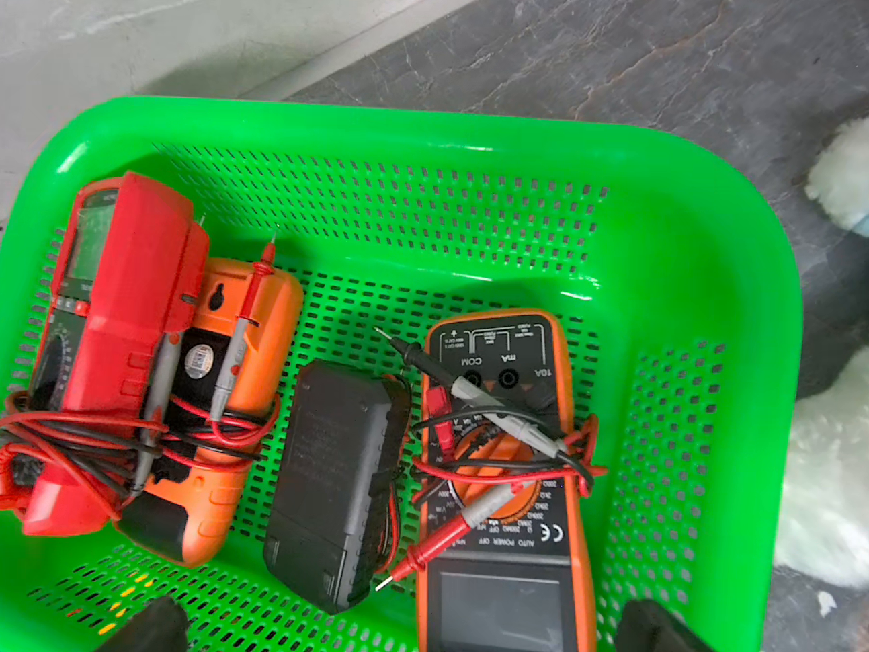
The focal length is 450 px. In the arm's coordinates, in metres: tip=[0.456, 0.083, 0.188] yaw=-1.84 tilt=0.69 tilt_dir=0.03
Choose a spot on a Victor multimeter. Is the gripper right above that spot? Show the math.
Victor multimeter: pixel (503, 513)
Spot straight below the gripper: (476, 529)
Gap right in the image ≈ 0.012 m
Gap up in the image ≈ 0.006 m
Image right, in the arm's axes = (cos(yaw), sin(yaw)) = (cos(-1.84), sin(-1.84)) = (-0.266, -0.964)
Image up, in the arm's axes = (-sin(yaw), cos(yaw)) = (0.964, -0.266)
Move = gap right × image right + gap up × image up = 0.012 × (-0.266, -0.964) + 0.006 × (0.964, -0.266) = (0.003, -0.013) m
New position = tip + move = (0.456, 0.083) + (0.003, -0.013) = (0.459, 0.070) m
Length of the move = √(0.003² + (-0.013)²) = 0.013 m
Lined up (within 0.02 m)? 0.013 < 0.02, so yes
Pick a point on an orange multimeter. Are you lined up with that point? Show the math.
Orange multimeter: pixel (251, 319)
Spot straight below the gripper: (476, 529)
Gap right in the image ≈ -0.125 m
Gap up in the image ≈ 0.101 m
Image right, in the arm's axes = (cos(yaw), sin(yaw)) = (cos(-1.84), sin(-1.84)) = (-0.266, -0.964)
Image up, in the arm's axes = (-sin(yaw), cos(yaw)) = (0.964, -0.266)
Move = gap right × image right + gap up × image up = -0.125 × (-0.266, -0.964) + 0.101 × (0.964, -0.266) = (0.131, 0.094) m
New position = tip + move = (0.456, 0.083) + (0.131, 0.094) = (0.587, 0.177) m
Length of the move = √(0.131² + 0.094²) = 0.161 m
Lined up (within 0.02 m)? 0.161 ≥ 0.02, so no
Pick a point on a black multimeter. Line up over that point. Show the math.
Black multimeter: pixel (341, 480)
Spot straight below the gripper: (476, 529)
Gap right in the image ≈ -0.070 m
Gap up in the image ≈ 0.019 m
Image right, in the arm's axes = (cos(yaw), sin(yaw)) = (cos(-1.84), sin(-1.84)) = (-0.266, -0.964)
Image up, in the arm's axes = (-sin(yaw), cos(yaw)) = (0.964, -0.266)
Move = gap right × image right + gap up × image up = -0.070 × (-0.266, -0.964) + 0.019 × (0.964, -0.266) = (0.037, 0.062) m
New position = tip + move = (0.456, 0.083) + (0.037, 0.062) = (0.493, 0.145) m
Length of the move = √(0.037² + 0.062²) = 0.072 m
Lined up to begin with (within 0.02 m)? 0.072 ≥ 0.02, so no
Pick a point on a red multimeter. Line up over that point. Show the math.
Red multimeter: pixel (126, 292)
Spot straight below the gripper: (476, 529)
Gap right in the image ≈ -0.162 m
Gap up in the image ≈ 0.104 m
Image right, in the arm's axes = (cos(yaw), sin(yaw)) = (cos(-1.84), sin(-1.84)) = (-0.266, -0.964)
Image up, in the arm's axes = (-sin(yaw), cos(yaw)) = (0.964, -0.266)
Move = gap right × image right + gap up × image up = -0.162 × (-0.266, -0.964) + 0.104 × (0.964, -0.266) = (0.143, 0.129) m
New position = tip + move = (0.456, 0.083) + (0.143, 0.129) = (0.599, 0.212) m
Length of the move = √(0.143² + 0.129²) = 0.193 m
Lined up to begin with (within 0.02 m)? 0.193 ≥ 0.02, so no
